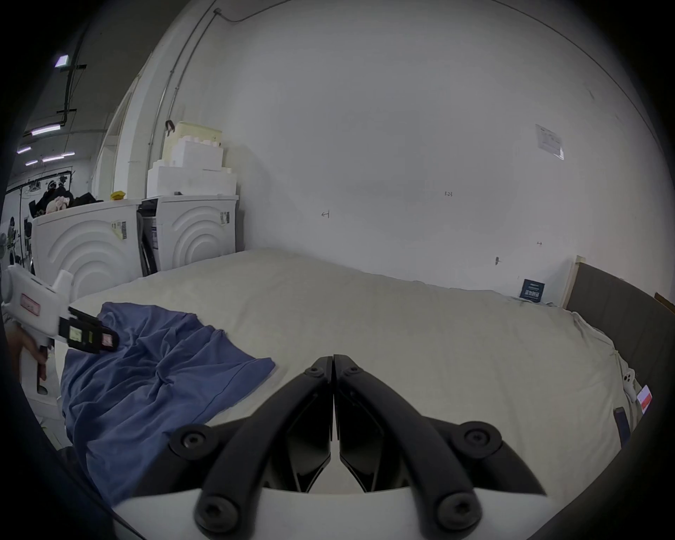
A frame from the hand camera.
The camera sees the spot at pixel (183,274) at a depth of sixty-five centimetres.
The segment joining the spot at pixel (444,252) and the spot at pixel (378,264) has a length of thirty-six centimetres.
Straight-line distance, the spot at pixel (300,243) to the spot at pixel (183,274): sixty-nine centimetres.
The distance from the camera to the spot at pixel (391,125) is eighty-five centimetres.
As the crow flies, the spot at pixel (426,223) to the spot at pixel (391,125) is fifty-six centimetres.
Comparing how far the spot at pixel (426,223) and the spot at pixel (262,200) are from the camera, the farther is the spot at pixel (262,200).
